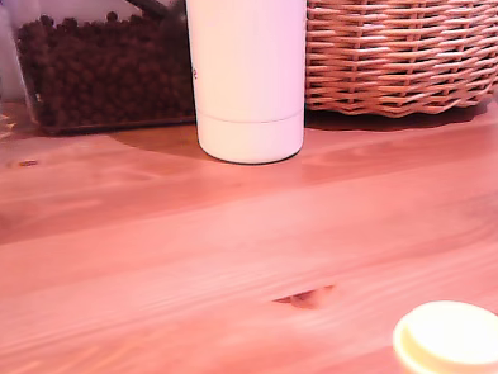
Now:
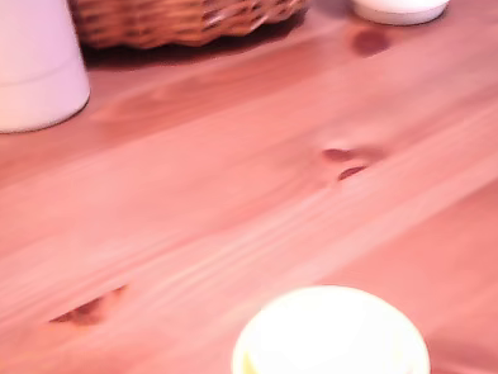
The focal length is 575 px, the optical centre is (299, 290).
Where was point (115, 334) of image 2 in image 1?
[328, 318]
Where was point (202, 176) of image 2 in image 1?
[399, 214]
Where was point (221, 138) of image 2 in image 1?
[415, 188]
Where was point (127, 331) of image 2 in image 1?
[338, 318]
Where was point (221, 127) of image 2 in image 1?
[414, 180]
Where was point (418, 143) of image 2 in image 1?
out of view
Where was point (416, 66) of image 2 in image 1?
out of view
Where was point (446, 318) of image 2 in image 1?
out of view
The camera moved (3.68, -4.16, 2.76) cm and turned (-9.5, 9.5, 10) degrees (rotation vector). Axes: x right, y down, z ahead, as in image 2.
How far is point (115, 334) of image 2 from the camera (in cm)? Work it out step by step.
Same point in image 1: (328, 318)
Lens distortion: small
With the camera's turn undone = (328, 318) rotated by (9.5, -9.5, -10) degrees = (229, 225)
Disparity in x = 229 - 115 = 114 px
Pixels from centre = 229 - 299 = -70 px
Depth = (focal length · move right - pixels from centre · move ahead) / disparity = (575 · 3.68 - (-70) · 2.76) / 114 = (2116 - (-193.2)) / 114 = 2309.2 / 114 = 20.3 cm
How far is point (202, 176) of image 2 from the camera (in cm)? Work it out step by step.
Same point in image 1: (399, 214)
Lens distortion: small
With the camera's turn undone = (399, 214) rotated by (9.5, -9.5, -10) degrees = (281, 107)
Disparity in x = 281 - 202 = 79 px
Pixels from centre = 281 - 299 = -18 px
Depth = (focal length · move right - pixels from centre · move ahead) / disparity = (575 · 3.68 - (-18) · 2.76) / 79 = (2116 - (-49.68)) / 79 = 2165.68 / 79 = 27.4 cm
